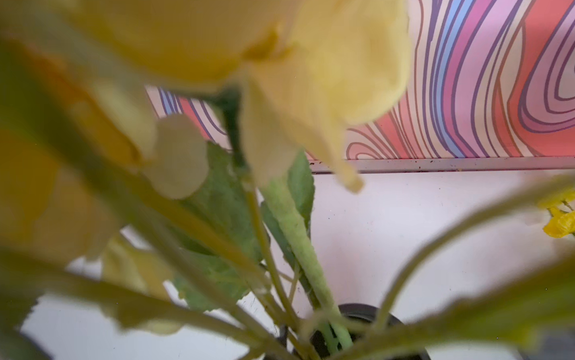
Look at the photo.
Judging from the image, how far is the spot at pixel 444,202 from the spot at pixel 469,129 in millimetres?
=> ~111 millimeters
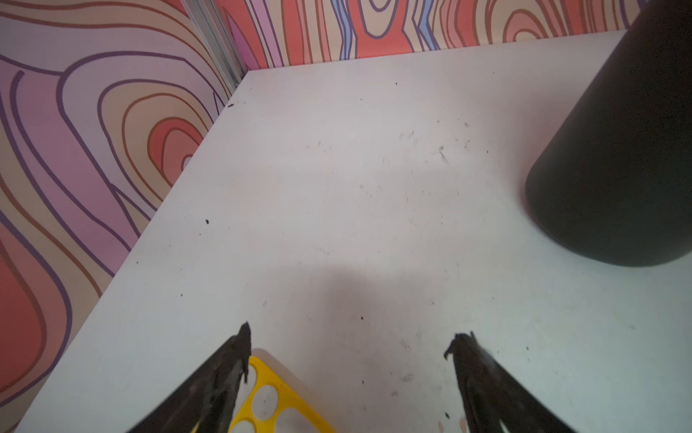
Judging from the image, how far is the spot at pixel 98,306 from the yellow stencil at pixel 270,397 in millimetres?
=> ~186 millimeters
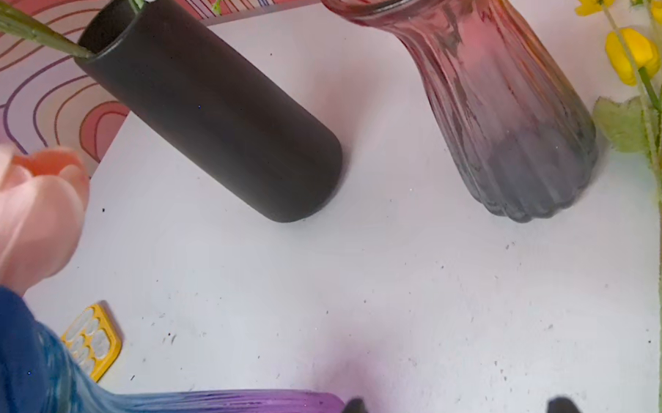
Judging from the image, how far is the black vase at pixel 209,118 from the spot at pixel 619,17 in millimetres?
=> ~354 millimeters
